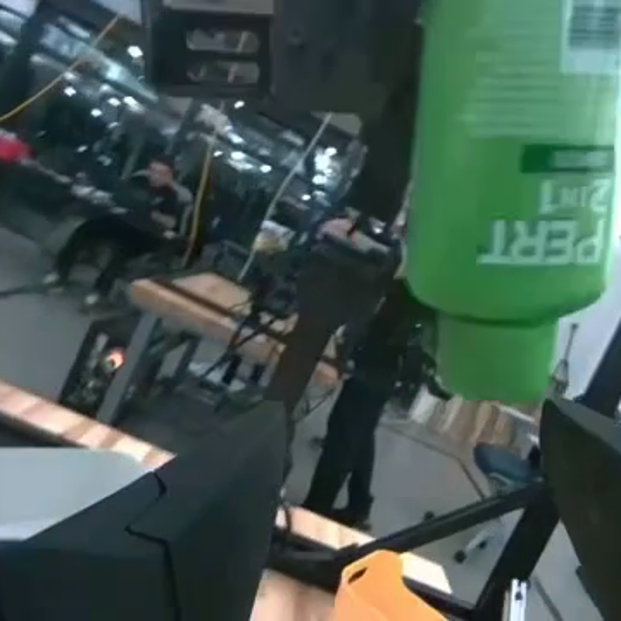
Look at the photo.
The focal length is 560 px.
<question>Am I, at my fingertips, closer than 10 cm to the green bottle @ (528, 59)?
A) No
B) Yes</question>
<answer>B) Yes</answer>
